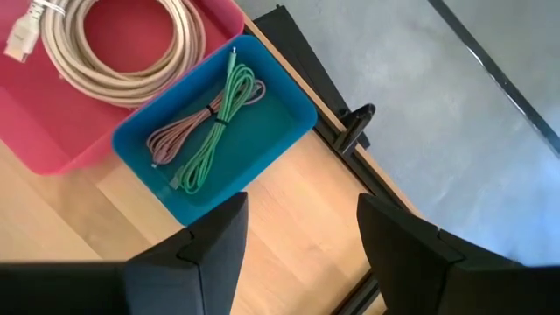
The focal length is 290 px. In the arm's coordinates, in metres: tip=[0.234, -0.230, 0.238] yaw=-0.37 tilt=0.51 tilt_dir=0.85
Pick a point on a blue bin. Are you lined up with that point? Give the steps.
Blue bin: at (271, 122)
Where the gripper would land: (250, 194)
Offset right in the image ≈ 0.026 m
Offset up in the image ≈ 0.091 m
Image right, in the arm's axes = (cos(yaw), sin(yaw)) = (cos(-0.37), sin(-0.37)) = (0.932, -0.362)
Image up, in the arm's axes = (-sin(yaw), cos(yaw)) = (0.362, 0.932)
Move = offset right * image right + offset up * image up = 0.026 * (0.932, -0.362) + 0.091 * (0.362, 0.932) = (0.057, 0.075) m
Goal = tip + move = (0.234, -0.230) + (0.057, 0.075) = (0.291, -0.155) m
Length of the move = sqrt(0.057^2 + 0.075^2) = 0.094 m
Lined up (within 0.02 m)? 0.094 >= 0.02, so no
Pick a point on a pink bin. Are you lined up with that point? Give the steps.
Pink bin: at (59, 125)
Where the gripper would land: (250, 194)
Offset right in the image ≈ -0.220 m
Offset up in the image ≈ 0.078 m
Image right, in the arm's axes = (cos(yaw), sin(yaw)) = (cos(-0.37), sin(-0.37)) = (0.932, -0.362)
Image up, in the arm's axes = (-sin(yaw), cos(yaw)) = (0.362, 0.932)
Move = offset right * image right + offset up * image up = -0.220 * (0.932, -0.362) + 0.078 * (0.362, 0.932) = (-0.177, 0.152) m
Goal = tip + move = (0.234, -0.230) + (-0.177, 0.152) = (0.057, -0.078) m
Length of the move = sqrt((-0.177)^2 + 0.152^2) = 0.233 m
Lined up (within 0.02 m)? 0.233 >= 0.02, so no
